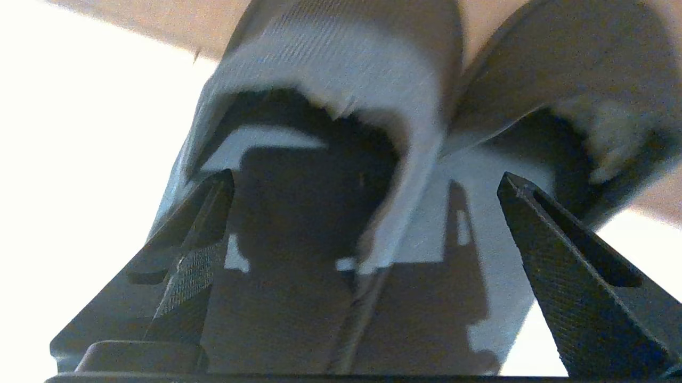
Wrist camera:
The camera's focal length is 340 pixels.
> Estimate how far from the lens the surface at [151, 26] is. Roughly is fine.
17cm
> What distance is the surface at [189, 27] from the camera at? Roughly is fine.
17cm
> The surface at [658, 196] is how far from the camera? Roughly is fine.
20cm
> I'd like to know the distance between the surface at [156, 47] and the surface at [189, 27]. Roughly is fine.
2cm
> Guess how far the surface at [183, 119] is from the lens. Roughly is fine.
17cm
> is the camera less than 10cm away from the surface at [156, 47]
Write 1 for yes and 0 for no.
0
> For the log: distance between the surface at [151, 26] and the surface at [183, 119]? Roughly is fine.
5cm
